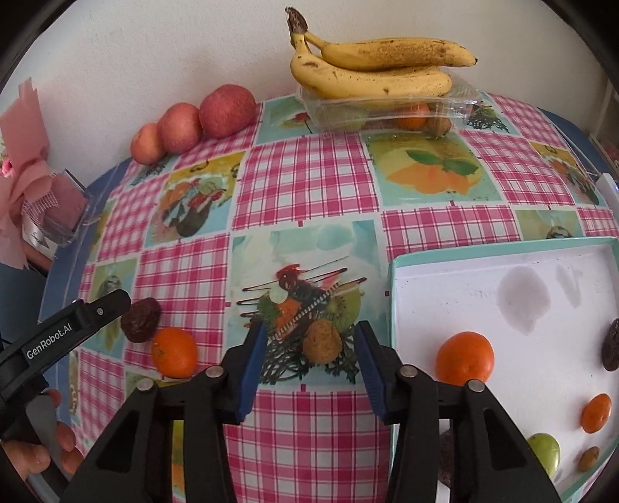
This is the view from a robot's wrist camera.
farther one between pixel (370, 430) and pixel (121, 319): Pixel (121, 319)
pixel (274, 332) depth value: 6.2 inches
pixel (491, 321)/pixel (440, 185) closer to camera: Pixel (491, 321)
